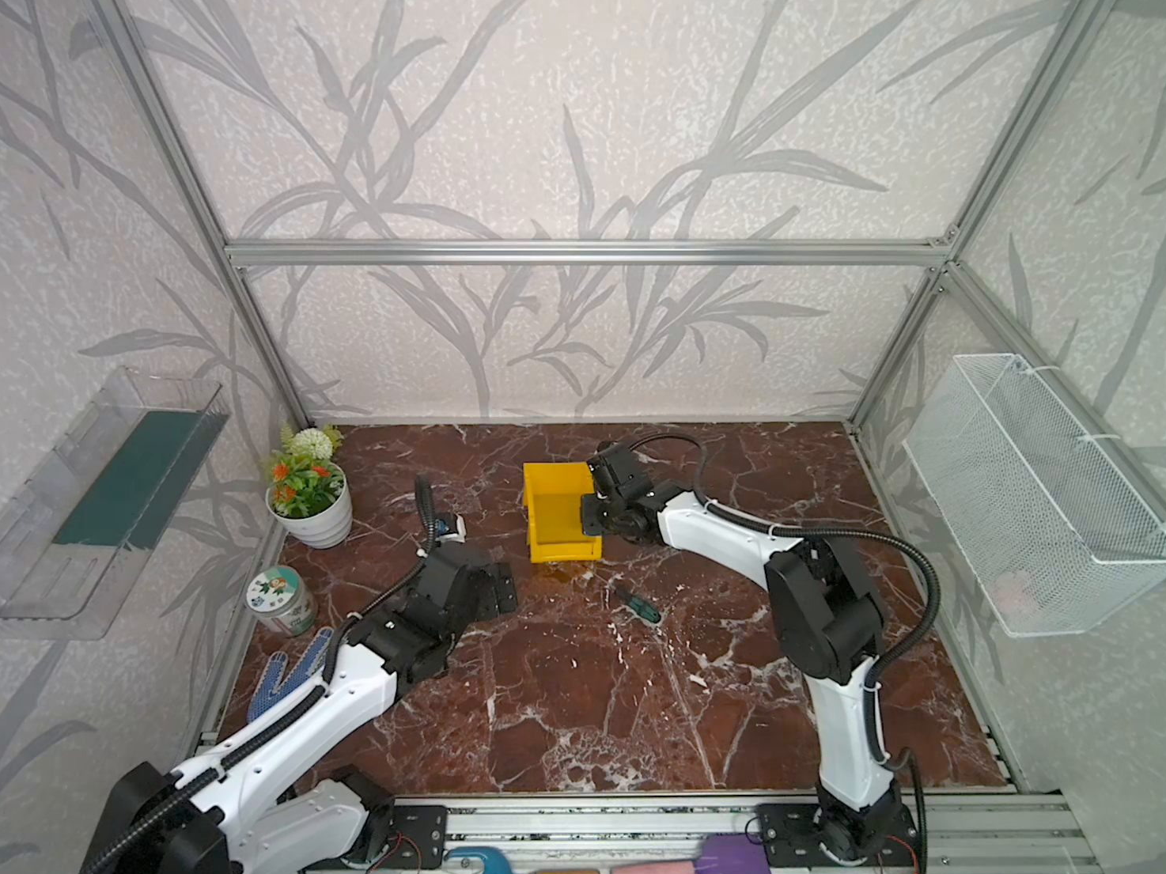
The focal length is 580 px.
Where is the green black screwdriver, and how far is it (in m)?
(646, 607), 0.943 m
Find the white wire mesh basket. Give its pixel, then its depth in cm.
(1079, 556), 61.6 cm
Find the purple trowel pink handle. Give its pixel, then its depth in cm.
(736, 866), 72.8 cm
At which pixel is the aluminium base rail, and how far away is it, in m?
(507, 849), 0.753 m
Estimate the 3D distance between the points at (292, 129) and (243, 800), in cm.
85.3
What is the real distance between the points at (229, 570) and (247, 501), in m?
0.132
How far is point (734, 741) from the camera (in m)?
0.834
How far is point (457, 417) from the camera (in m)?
1.272
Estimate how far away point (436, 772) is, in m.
0.809
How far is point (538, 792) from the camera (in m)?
0.790
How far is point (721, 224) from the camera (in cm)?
95.6
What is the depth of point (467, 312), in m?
1.081
